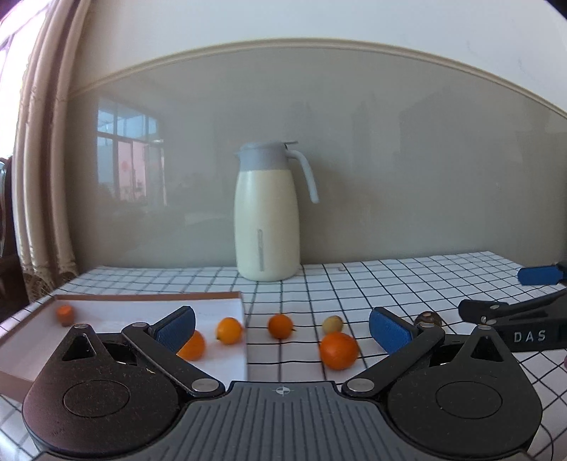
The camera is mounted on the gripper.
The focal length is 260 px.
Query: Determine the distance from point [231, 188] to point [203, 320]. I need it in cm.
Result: Point [203, 320] lies at a distance from point [231, 188] of about 34 cm.
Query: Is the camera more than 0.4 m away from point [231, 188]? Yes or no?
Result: yes
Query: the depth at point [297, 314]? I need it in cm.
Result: In this image, the depth of point [297, 314] is roughly 39 cm.
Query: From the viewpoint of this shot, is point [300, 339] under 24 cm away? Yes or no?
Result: no
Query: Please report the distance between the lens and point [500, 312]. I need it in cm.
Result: The z-distance from the camera to point [500, 312] is 13 cm.
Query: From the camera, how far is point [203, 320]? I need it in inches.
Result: The distance from the camera to point [203, 320] is 14 in.
